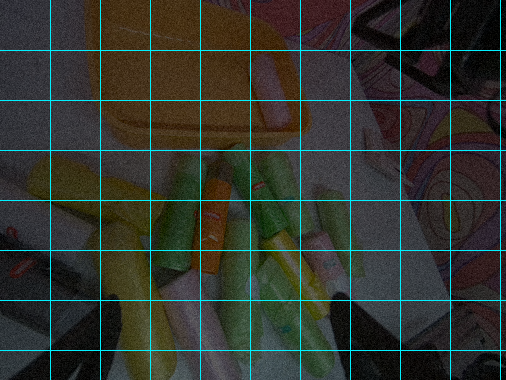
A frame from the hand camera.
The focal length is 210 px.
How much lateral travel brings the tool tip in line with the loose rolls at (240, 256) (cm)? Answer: Measured sideways from the fingers, the position of the loose rolls at (240, 256) is 2.4cm to the right.
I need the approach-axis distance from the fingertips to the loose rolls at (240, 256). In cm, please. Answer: In the pointing direction, the distance still to close between the jaws and the loose rolls at (240, 256) is 14.8cm.
